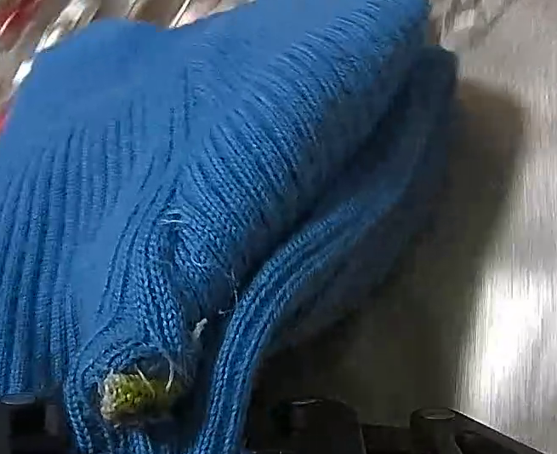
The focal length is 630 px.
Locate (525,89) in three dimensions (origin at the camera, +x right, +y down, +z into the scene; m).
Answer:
(0.078, -0.041, 0.185)

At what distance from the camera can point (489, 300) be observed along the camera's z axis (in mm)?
163

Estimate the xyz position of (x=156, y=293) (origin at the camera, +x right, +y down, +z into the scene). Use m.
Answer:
(-0.020, 0.011, 0.102)

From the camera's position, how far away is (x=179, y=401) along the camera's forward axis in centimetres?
9.6

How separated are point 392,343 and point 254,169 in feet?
0.265

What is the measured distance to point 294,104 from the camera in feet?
0.389

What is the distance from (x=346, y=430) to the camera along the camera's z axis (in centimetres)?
8.8

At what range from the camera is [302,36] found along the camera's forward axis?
0.433ft

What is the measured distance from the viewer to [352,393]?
0.169 meters

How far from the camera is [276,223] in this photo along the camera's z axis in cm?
11.2

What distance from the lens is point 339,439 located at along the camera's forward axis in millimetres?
85

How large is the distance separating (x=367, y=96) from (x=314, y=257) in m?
0.035

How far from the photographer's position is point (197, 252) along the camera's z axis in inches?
4.13

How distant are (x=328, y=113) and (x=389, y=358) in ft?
0.257

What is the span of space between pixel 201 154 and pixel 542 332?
10.0 cm

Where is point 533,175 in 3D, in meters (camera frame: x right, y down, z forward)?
(0.074, -0.014, 0.172)

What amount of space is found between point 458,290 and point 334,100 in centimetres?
7.3
